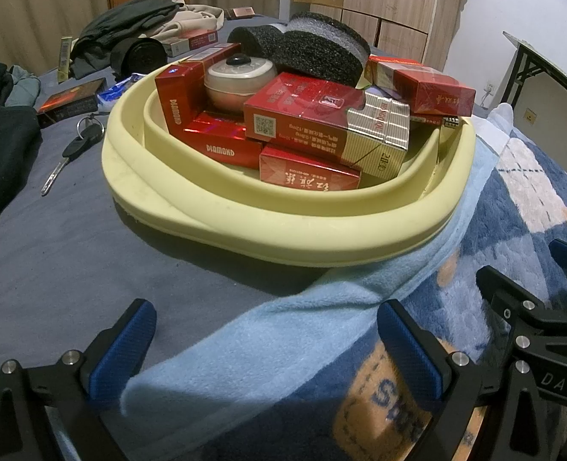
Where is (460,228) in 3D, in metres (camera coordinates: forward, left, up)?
(0.128, -0.102, 0.001)

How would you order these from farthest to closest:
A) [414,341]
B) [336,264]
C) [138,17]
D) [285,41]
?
[138,17] → [285,41] → [336,264] → [414,341]

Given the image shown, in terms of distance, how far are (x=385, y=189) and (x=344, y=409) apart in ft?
0.31

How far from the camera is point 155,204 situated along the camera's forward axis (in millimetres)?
98

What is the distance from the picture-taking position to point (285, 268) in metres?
0.12

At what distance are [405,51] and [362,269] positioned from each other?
1863 mm

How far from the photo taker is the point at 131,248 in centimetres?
12.0

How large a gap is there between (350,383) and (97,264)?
13.1cm

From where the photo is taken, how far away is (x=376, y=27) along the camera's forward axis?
4.293ft

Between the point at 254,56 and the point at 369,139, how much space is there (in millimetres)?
117

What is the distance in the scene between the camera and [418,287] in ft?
0.37

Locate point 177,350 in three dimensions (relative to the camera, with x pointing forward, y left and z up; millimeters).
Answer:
(93, 42, -49)

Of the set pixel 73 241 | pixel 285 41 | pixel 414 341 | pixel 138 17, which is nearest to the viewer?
pixel 414 341

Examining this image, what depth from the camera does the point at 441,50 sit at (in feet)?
4.18

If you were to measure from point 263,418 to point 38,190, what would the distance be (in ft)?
0.72

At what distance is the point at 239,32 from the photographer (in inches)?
6.63

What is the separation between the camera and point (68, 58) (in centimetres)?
27.1

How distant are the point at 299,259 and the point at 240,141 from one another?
3.29 inches

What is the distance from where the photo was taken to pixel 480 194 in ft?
0.51

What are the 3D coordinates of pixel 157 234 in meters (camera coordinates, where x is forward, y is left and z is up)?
(0.126, 0.065, -0.002)

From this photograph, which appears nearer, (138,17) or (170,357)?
(170,357)

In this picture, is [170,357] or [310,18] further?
[310,18]

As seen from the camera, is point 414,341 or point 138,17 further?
point 138,17
